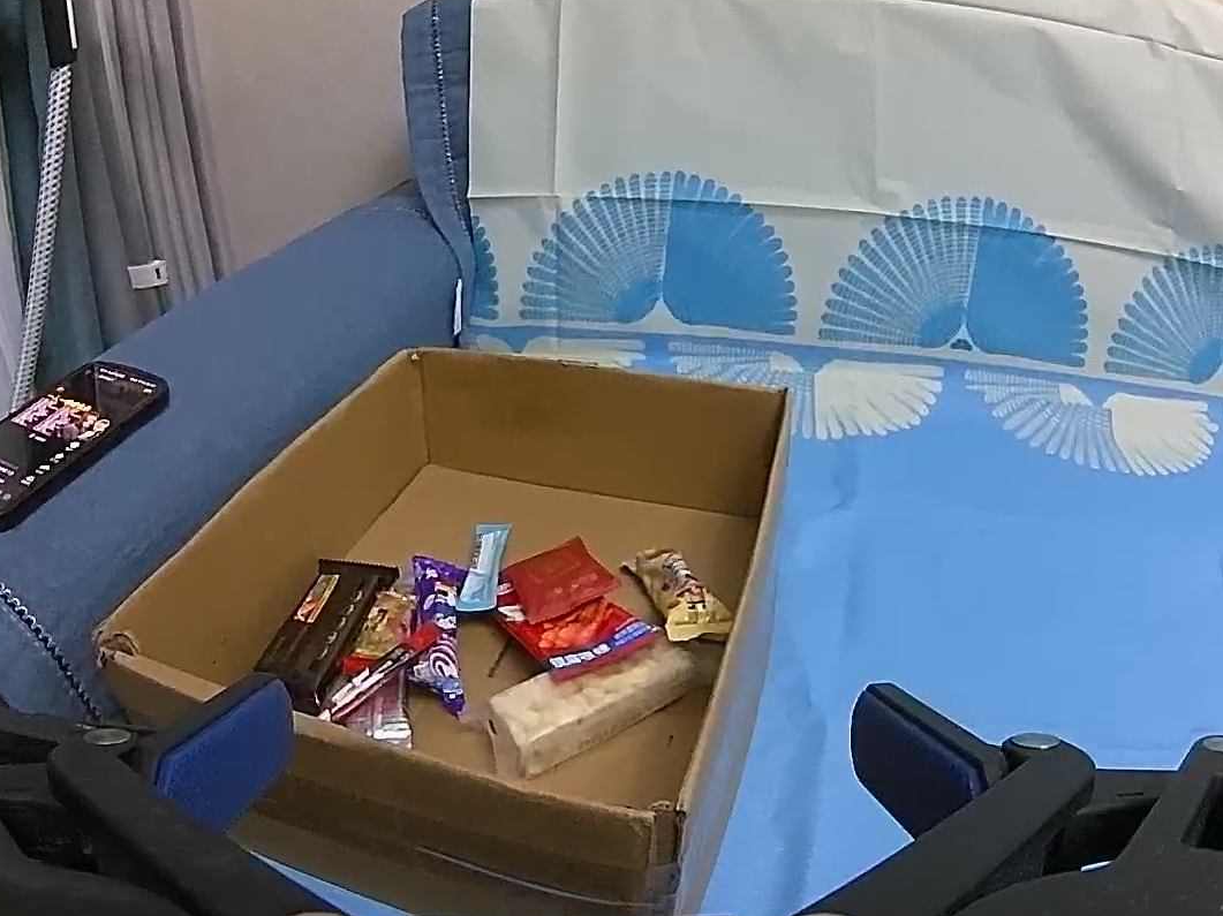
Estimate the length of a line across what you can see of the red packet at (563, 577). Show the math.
Real span: about 5.1 cm
Edges: (516, 599), (598, 561)
Span in the image = sqrt((598 - 516)^2 + (599 - 561)^2) = 90 px
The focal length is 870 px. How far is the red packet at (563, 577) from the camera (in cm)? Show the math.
Distance = focal length * real span / span in the image = 870 * 5.1 / 90 = 49.3 cm
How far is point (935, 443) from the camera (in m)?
0.710
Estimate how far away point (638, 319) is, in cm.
84.8
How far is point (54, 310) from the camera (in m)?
0.892
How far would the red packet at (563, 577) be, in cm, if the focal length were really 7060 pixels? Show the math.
Distance = focal length * real span / span in the image = 7060 * 5.1 / 90 = 400.1 cm
